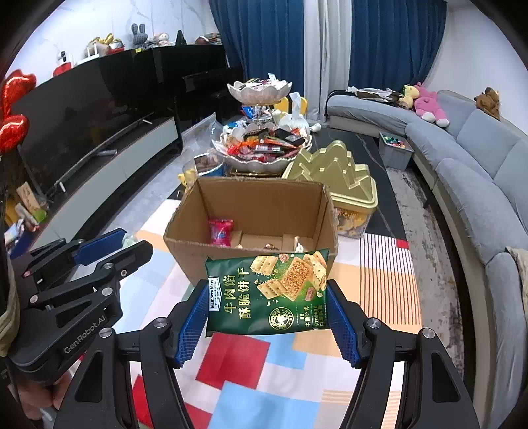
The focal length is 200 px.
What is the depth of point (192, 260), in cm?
27.9
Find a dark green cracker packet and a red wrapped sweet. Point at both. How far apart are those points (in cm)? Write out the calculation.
Dark green cracker packet: at (267, 293), depth ≈ 11.1 cm
Red wrapped sweet: at (220, 231), depth ≈ 40.1 cm
Offset in the image plane ≈ 9.8 cm
Depth offset = 40.1 - 11.1 = 29.0 cm
Straight-line distance = √(offset in the image plane² + depth offset²) = √(9.8² + 29.0²) = 30.6 cm
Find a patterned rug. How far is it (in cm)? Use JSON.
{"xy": [238, 360], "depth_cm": 27.2}
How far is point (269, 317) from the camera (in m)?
0.106
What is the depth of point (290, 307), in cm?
10.7
